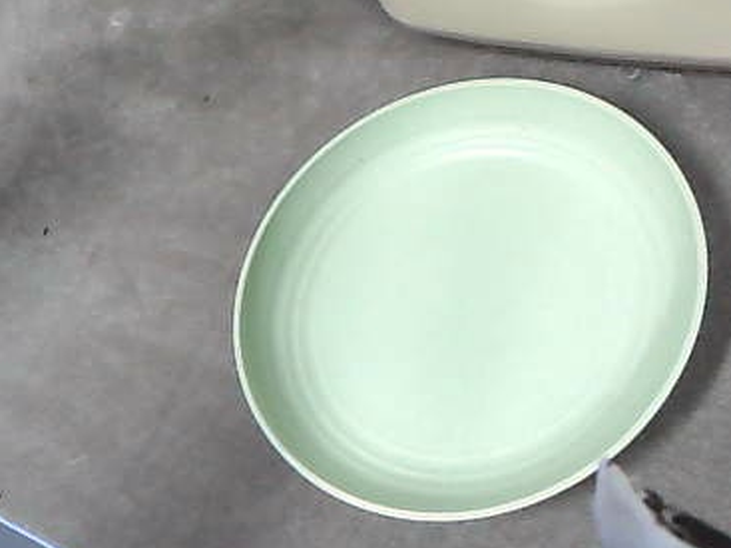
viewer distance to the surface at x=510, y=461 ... 35.2 cm
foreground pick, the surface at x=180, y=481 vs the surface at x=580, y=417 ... the surface at x=580, y=417
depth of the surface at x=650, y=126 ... 40.1 cm
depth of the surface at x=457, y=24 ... 42.8 cm
